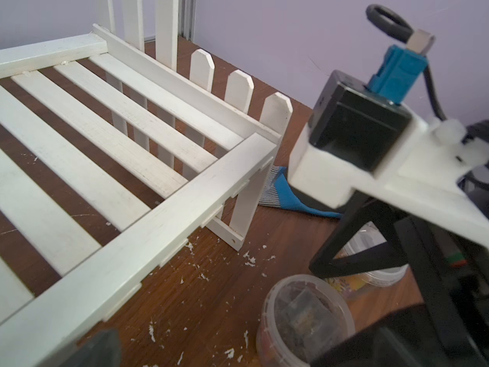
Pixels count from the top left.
What's the horizontal offset of the lid at pixel (x=391, y=278) from the tool tip in this view? 14.1 cm to the right
How far does the TCP still need to travel forward to reach the level of the lid at pixel (x=391, y=278)? 11.8 cm
